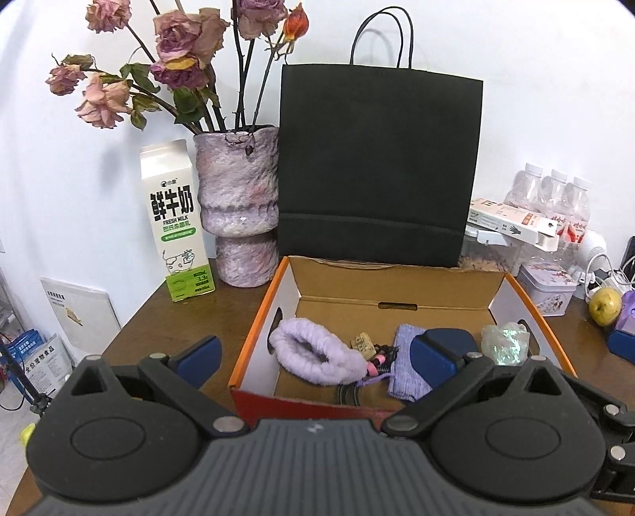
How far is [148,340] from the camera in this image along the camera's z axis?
1.115ft

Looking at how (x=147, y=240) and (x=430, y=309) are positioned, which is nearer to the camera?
(x=430, y=309)

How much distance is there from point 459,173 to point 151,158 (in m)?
0.397

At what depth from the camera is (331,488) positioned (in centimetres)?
4.1

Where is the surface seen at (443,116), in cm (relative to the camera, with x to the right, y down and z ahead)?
(14.9, -17.4, 29.3)

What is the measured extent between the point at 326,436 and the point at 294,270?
0.351 meters

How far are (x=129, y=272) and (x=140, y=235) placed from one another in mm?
128

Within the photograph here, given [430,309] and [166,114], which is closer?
[430,309]

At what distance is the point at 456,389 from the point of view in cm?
7.3

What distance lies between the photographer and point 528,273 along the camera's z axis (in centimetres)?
38.3

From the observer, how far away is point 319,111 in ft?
1.056

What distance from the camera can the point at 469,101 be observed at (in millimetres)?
273

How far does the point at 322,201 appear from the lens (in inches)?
14.68

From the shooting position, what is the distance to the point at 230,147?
339 mm

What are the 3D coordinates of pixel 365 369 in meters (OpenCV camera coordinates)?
(0.048, 0.103, 0.275)

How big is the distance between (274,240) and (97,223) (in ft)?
1.623

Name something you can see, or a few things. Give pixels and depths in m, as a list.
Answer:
- fluffy lilac scrunchie (310, 353): 0.281 m
- lilac cloth (401, 357): 0.301 m
- black paper bag (377, 167): 0.342 m
- milk carton (177, 222): 0.368 m
- open cardboard box (258, 318): 0.281 m
- iridescent pouch (506, 343): 0.267 m

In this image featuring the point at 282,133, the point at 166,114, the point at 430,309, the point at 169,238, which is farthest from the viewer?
the point at 166,114
